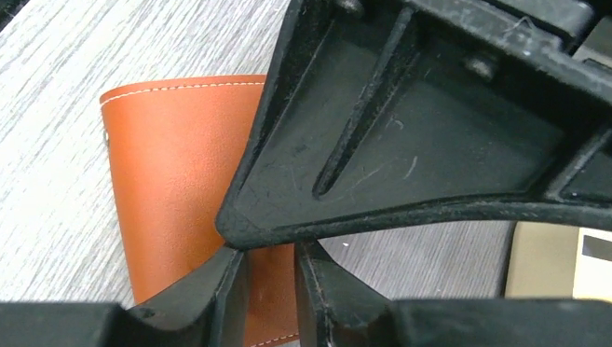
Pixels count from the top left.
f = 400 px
Estimate the camera's range to the surface at x=292, y=331. Answer in metres. Just the number.
=> 0.149
does the surface at x=89, y=228 sit further than 0.086 metres away from the lens
(Y/N)
=> Y
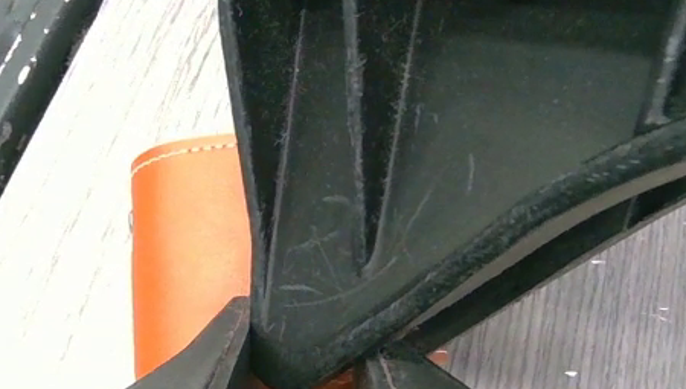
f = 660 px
Estimate the camera's range to the surface at x=535, y=55. Answer in metres. Just the number.
=> 0.081
does the surface at x=503, y=124 sit further than 0.05 metres away from the lens
(Y/N)
=> Y
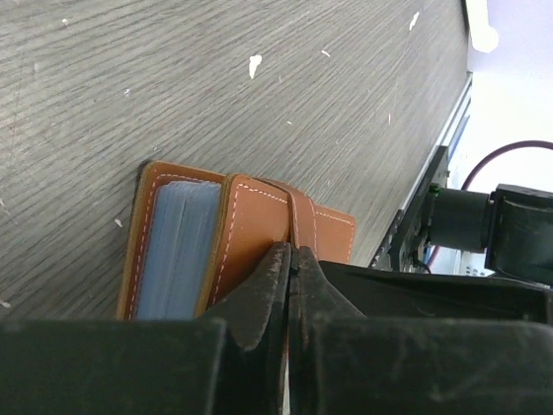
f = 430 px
Estimate the camera's range to the surface at x=284, y=42. Answer in metres. Just the number.
=> 0.182
does the surface at x=439, y=207 sit further than 0.2 metres away from the lens
(Y/N)
=> Y
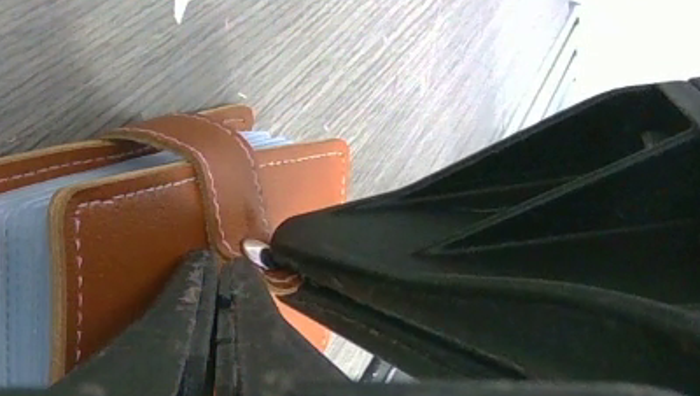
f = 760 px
Estimate the camera's range to the surface at x=671, y=63. Answer in metres. Just the number.
=> 0.700
does the surface at x=639, y=79 sit further than 0.3 metres away from the lens
(Y/N)
=> Y
